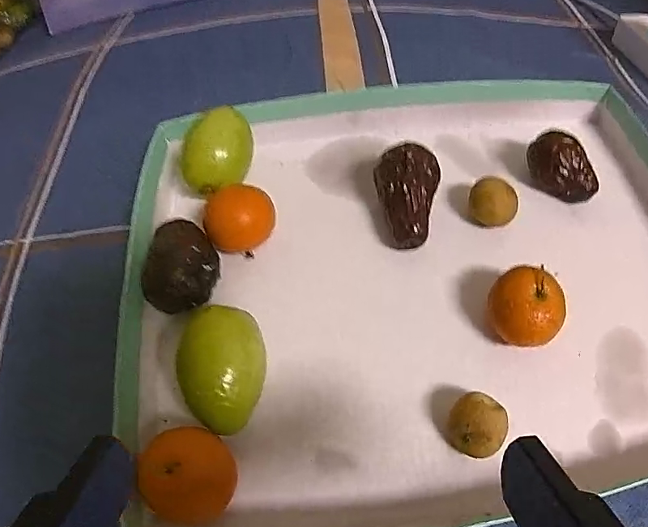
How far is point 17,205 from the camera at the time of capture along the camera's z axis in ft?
0.95

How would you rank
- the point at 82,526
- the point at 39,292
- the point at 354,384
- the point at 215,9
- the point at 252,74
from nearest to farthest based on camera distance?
the point at 82,526, the point at 354,384, the point at 39,292, the point at 252,74, the point at 215,9

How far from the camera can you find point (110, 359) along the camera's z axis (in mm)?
223

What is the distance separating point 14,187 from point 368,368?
10.77 inches

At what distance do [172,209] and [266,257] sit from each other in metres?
0.07

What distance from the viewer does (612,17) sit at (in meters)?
0.37

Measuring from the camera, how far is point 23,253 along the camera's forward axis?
0.876 ft

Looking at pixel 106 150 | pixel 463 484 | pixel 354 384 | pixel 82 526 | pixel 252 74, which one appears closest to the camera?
pixel 82 526

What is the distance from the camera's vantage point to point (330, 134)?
292mm

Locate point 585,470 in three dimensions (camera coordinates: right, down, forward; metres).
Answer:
(0.112, 0.085, 0.176)

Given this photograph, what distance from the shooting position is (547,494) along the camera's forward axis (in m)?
0.08

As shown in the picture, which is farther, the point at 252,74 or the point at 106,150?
the point at 252,74

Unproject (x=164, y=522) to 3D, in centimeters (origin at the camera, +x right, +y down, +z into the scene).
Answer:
(-6.4, 10.3, 17.3)

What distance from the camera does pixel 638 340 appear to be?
0.675 feet

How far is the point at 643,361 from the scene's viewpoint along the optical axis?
200 millimetres

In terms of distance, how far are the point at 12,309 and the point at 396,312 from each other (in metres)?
0.21

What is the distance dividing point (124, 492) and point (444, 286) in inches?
6.83

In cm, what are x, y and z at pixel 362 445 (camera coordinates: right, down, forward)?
(1.6, 7.3, 19.1)

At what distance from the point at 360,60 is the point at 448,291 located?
7.49 inches

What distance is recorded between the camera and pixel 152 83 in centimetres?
34.5

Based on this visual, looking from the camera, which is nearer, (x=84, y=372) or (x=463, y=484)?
(x=463, y=484)

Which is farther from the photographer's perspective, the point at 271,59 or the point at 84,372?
the point at 271,59

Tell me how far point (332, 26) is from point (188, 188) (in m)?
0.19
